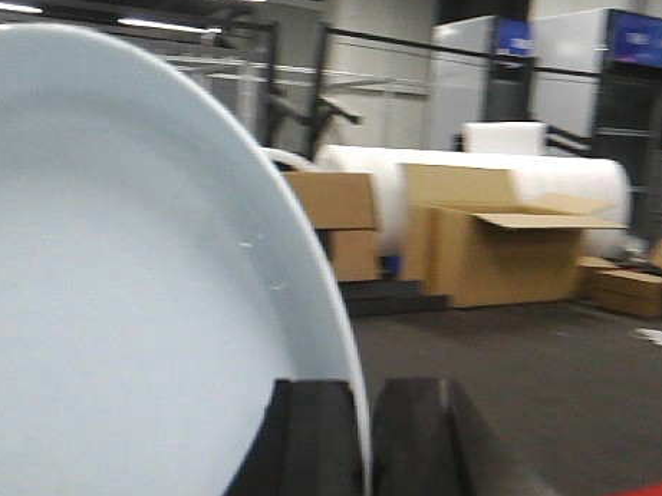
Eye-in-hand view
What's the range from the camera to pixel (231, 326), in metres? 0.163 m
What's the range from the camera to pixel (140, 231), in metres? 0.178 m
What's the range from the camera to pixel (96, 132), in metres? 0.183 m
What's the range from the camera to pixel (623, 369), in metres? 1.365 m
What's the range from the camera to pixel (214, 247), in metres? 0.166 m
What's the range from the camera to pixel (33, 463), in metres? 0.176 m
